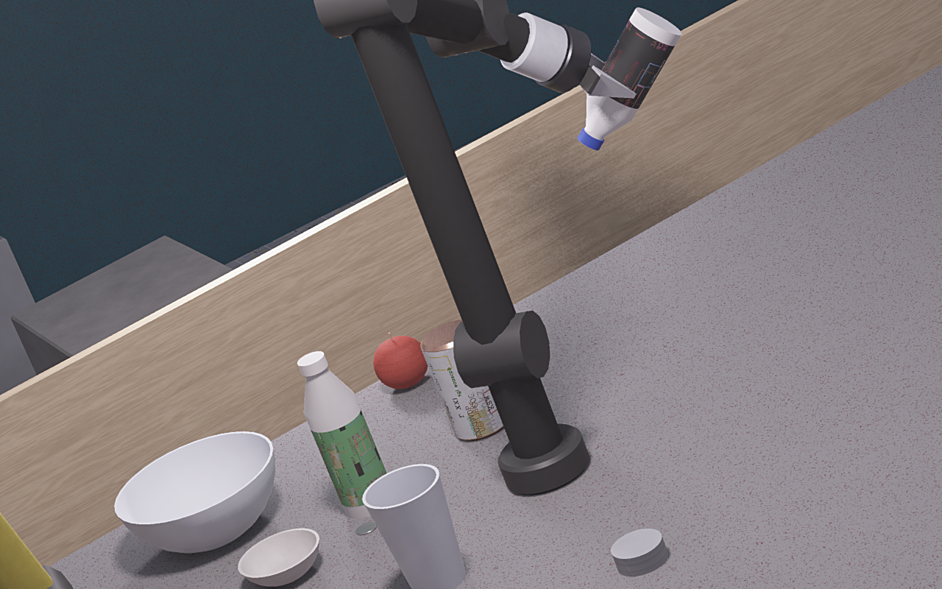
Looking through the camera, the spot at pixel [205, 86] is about 6.07 m away.
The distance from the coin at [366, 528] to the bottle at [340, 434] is 0.11 m.
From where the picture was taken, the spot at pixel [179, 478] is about 3.05 m away.
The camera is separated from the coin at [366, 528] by 2.87 m.
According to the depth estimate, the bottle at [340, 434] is 2.86 m from the camera.
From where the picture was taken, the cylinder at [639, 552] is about 2.58 m away.
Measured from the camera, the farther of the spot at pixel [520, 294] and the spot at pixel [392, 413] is the spot at pixel [520, 294].
